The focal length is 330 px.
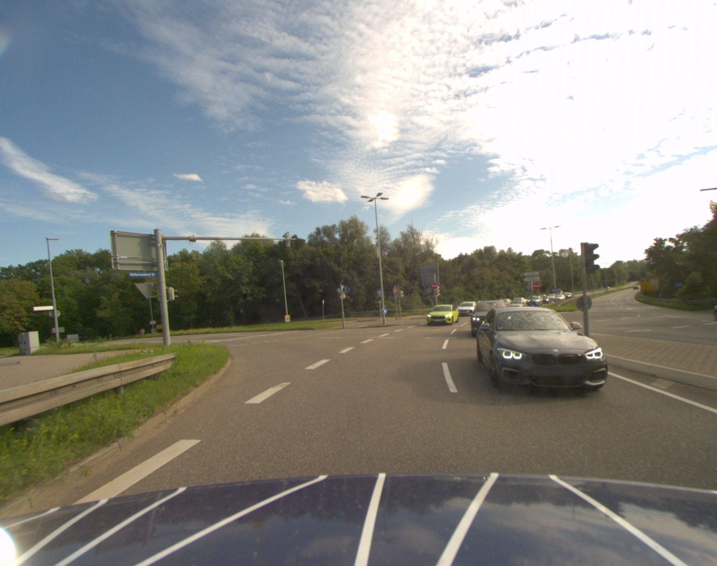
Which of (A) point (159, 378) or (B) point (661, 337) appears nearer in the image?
(A) point (159, 378)

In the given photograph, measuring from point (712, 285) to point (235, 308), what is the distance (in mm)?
63277

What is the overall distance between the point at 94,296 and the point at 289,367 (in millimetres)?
79163

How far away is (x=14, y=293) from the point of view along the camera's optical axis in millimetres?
84820

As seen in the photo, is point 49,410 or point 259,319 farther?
point 259,319

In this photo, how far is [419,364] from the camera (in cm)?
881

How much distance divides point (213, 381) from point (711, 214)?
138 feet

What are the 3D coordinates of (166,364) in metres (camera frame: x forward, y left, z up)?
(7.51, 4.17, -1.79)

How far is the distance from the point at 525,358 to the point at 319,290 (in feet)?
143

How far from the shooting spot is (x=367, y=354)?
11.2m

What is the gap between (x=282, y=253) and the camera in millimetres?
49822

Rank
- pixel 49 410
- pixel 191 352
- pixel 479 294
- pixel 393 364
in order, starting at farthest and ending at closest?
pixel 479 294 > pixel 191 352 > pixel 393 364 > pixel 49 410

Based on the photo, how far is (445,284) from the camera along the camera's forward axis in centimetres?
6523

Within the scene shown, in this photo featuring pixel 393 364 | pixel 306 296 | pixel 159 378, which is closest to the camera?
pixel 159 378

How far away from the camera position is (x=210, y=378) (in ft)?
23.7

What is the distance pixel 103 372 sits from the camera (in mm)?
8552

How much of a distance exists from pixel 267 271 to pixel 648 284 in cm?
6895

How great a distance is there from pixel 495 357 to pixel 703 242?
126 feet

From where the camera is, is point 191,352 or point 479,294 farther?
point 479,294

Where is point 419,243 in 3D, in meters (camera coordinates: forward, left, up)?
(74.64, -13.81, 8.76)

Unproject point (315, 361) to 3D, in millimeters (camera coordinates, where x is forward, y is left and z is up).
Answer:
(10249, 1294, -2429)

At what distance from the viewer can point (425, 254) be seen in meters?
71.2

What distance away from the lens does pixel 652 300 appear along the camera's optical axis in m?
41.5
